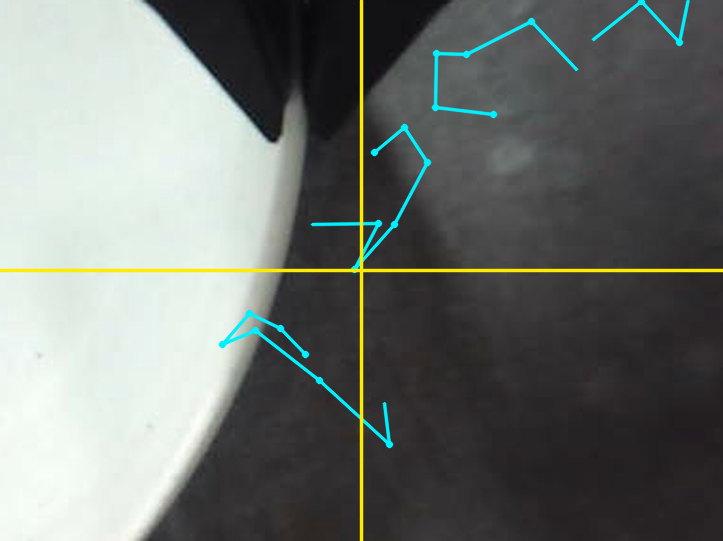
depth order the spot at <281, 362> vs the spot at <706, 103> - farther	The spot at <281, 362>
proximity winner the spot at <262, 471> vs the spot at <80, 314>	The spot at <80, 314>
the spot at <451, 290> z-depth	19.2 centimeters
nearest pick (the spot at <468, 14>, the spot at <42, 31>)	The spot at <42, 31>
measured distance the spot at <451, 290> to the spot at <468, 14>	5.9 centimeters
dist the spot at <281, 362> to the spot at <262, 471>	2.8 centimeters
